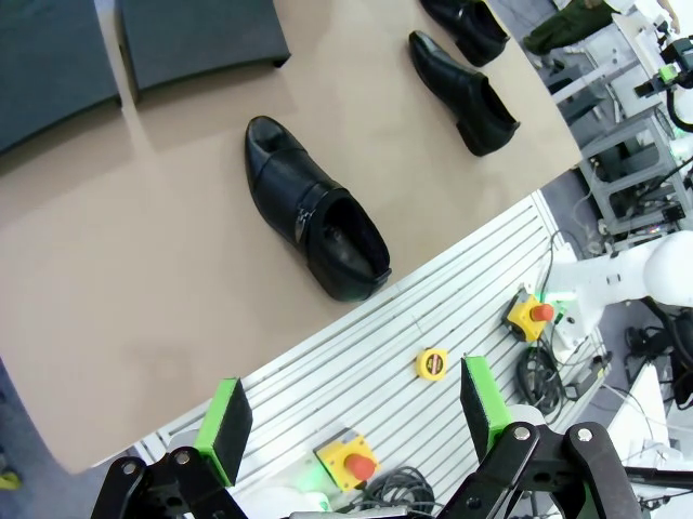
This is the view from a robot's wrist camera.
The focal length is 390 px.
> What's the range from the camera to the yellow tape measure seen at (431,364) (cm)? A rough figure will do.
70
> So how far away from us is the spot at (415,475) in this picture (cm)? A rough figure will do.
66
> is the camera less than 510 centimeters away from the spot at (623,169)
yep
